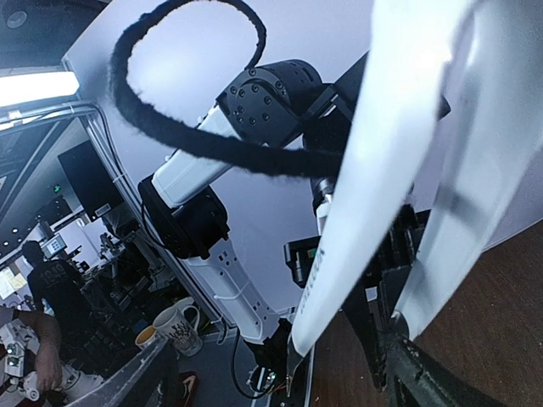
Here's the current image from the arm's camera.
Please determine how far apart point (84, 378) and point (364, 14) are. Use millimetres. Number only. 1283
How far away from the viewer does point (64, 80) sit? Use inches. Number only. 18.2
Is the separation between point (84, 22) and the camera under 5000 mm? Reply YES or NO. YES
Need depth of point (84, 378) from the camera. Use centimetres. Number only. 69.7
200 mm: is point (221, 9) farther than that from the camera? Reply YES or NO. YES
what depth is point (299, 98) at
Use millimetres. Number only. 215
